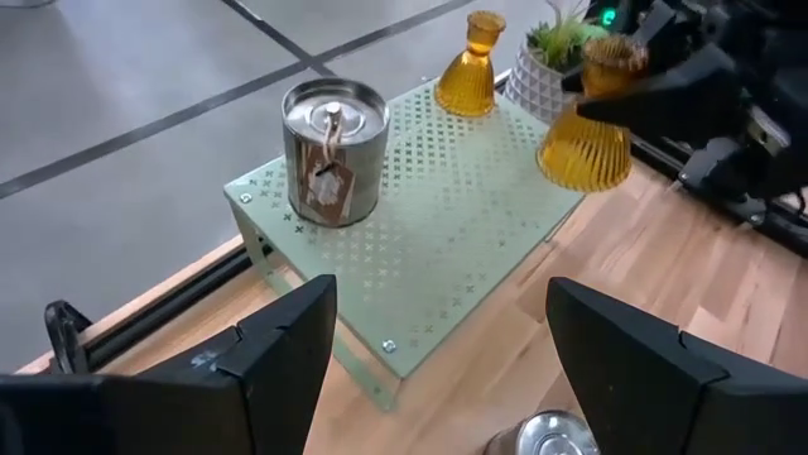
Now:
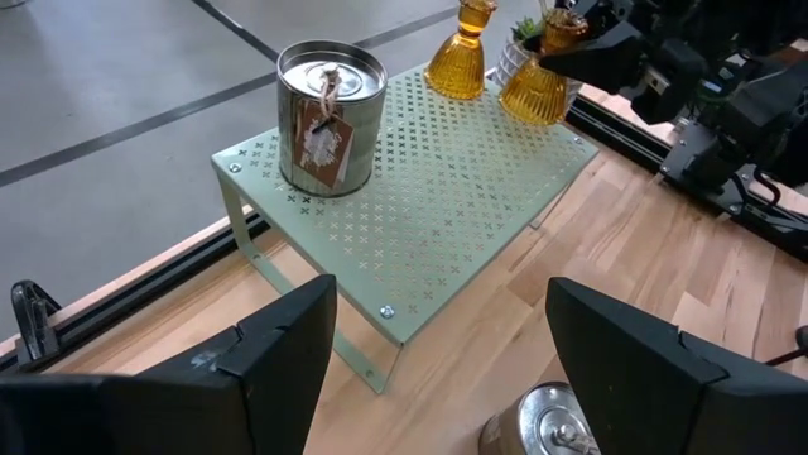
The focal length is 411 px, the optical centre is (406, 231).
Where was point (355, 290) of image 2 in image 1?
[358, 321]
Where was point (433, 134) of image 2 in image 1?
[441, 156]
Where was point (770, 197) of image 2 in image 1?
[797, 206]
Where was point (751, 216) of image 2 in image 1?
[775, 226]
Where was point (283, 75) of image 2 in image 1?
[287, 116]
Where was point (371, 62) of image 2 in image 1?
[375, 97]
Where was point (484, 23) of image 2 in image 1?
[493, 42]
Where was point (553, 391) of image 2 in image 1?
[553, 418]
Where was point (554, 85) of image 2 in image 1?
moved
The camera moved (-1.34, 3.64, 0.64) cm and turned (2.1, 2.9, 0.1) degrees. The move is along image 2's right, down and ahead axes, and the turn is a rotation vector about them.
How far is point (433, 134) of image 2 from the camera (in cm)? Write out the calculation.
In image 1: (441, 156)
Lens distortion: small
With the camera's turn undone = (441, 156) rotated by (-2.1, -2.9, -0.1) degrees = (420, 172)
Parallax in y = 172 - 134 = 38 px
Pixels from centre = 172 - 231 = -59 px
Depth = (focal length × move down - pixels from centre × move ahead) / parallax = (411 × 3.64 - (-59) × 0.64) / 38 = (1496.04 - (-37.76)) / 38 = 1533.8 / 38 = 40.4 cm
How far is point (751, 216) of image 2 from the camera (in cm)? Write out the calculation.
In image 1: (775, 226)
Lens distortion: small
With the camera's turn undone = (775, 226) rotated by (-2.1, -2.9, -0.1) degrees = (739, 240)
Parallax in y = 240 - 216 = 24 px
Pixels from centre = 240 - 231 = 9 px
Depth = (focal length × move down - pixels from centre × move ahead) / parallax = (411 × 3.64 - 9 × 0.64) / 24 = (1496.04 - 5.76) / 24 = 1490.28 / 24 = 62.1 cm
